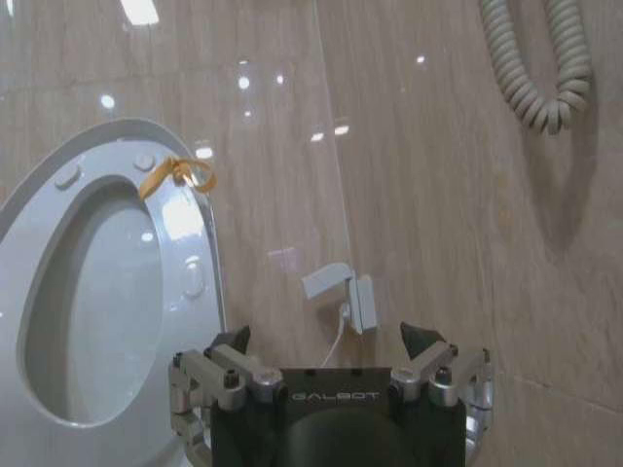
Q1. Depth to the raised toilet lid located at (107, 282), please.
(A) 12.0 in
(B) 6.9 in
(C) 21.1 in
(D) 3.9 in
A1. (C) 21.1 in

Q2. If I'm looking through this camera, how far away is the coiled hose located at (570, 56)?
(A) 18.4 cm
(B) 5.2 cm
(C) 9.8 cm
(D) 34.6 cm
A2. (A) 18.4 cm

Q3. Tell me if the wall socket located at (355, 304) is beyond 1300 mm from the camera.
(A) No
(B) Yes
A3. (A) No

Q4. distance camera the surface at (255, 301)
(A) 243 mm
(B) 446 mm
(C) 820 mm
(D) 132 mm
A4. (C) 820 mm

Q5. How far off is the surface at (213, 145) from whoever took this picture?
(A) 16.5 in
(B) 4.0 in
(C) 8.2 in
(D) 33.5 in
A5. (D) 33.5 in

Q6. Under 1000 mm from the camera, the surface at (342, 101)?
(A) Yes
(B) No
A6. (A) Yes

